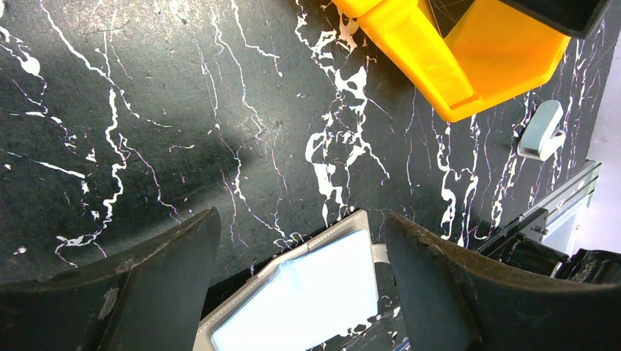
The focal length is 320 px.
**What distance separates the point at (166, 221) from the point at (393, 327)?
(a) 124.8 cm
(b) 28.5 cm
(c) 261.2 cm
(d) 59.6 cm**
b

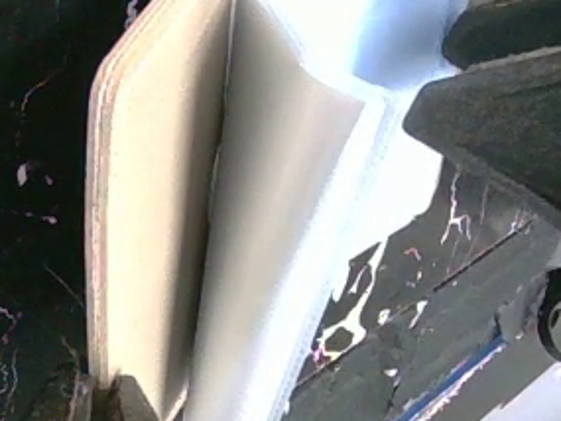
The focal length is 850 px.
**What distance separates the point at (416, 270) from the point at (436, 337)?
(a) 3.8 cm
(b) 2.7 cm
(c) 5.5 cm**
c

